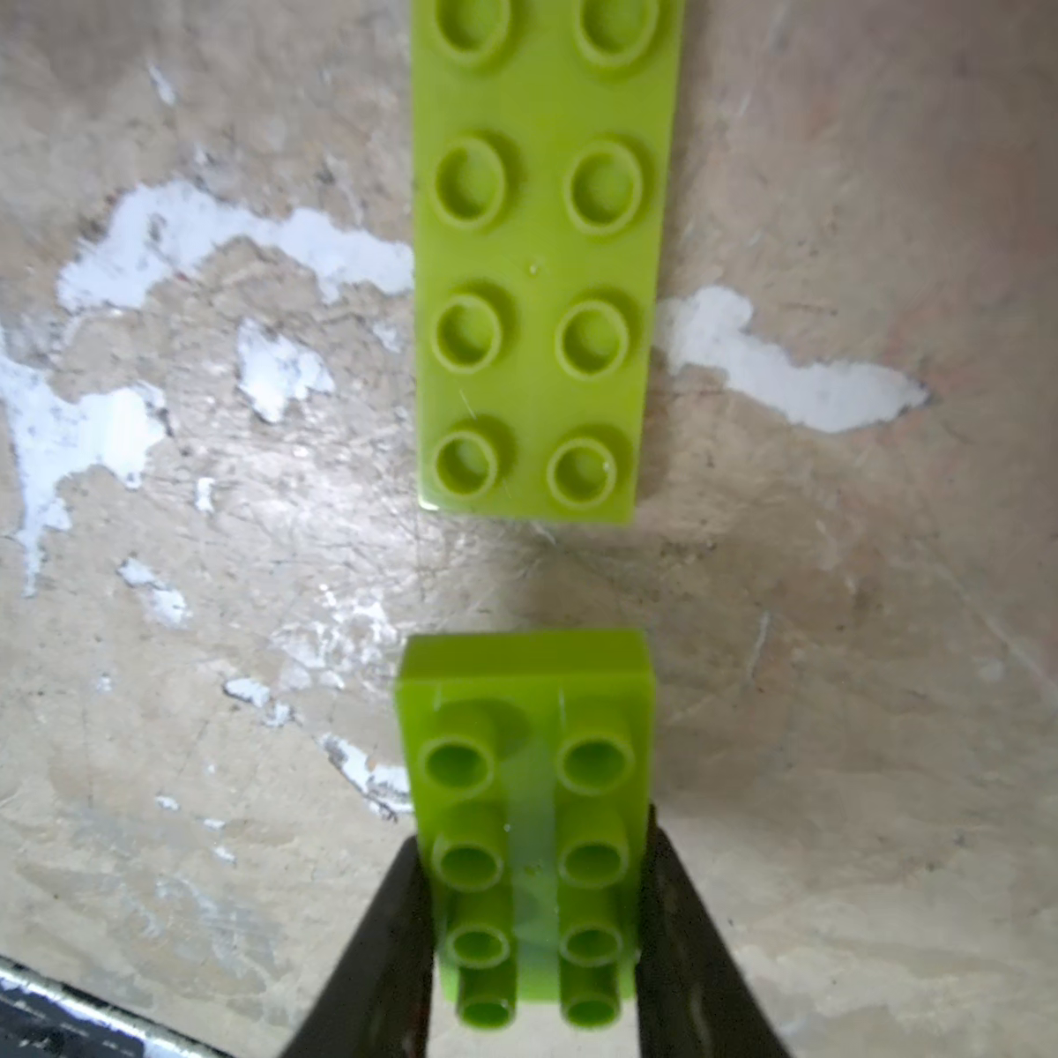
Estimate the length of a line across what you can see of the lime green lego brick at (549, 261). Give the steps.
True size ≈ 3.0 cm
Edges: (417, 261), (657, 261)
Size in pixels = 657 − 417 = 240 px
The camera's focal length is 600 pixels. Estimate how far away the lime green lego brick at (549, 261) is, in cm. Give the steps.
Depth = focal length × true size / size in pixels = 600 × 3.0 / 240 = 7.5 cm
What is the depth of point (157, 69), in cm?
8.2
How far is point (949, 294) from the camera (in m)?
0.082
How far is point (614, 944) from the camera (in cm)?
8.5
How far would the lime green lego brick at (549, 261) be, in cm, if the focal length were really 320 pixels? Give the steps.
Depth = focal length × true size / size in pixels = 320 × 3.0 / 240 = 4.0 cm
